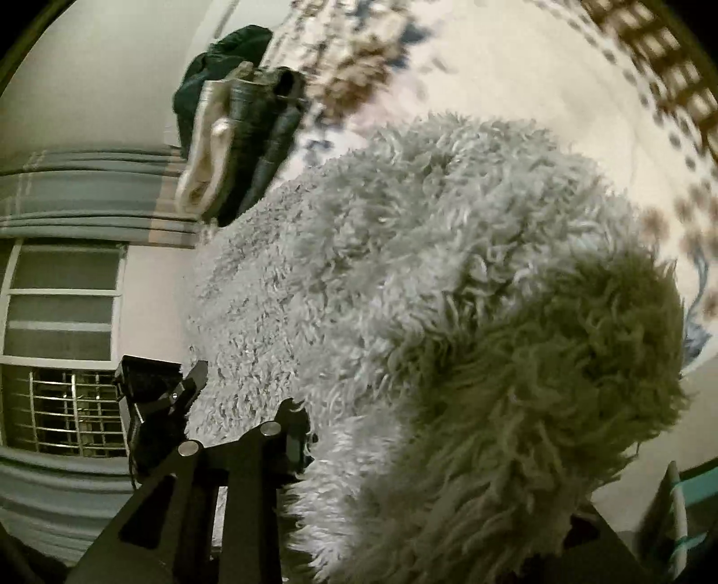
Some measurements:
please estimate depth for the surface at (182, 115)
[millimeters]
Maybe 942 millimeters.

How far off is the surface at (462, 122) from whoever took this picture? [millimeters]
The camera is 130 millimeters from the surface at (462, 122).

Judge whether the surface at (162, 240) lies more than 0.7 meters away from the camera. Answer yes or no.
yes

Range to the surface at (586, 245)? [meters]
About 0.067 meters from the camera.

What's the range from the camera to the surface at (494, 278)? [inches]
The depth is 3.3 inches.

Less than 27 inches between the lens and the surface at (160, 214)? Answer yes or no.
no

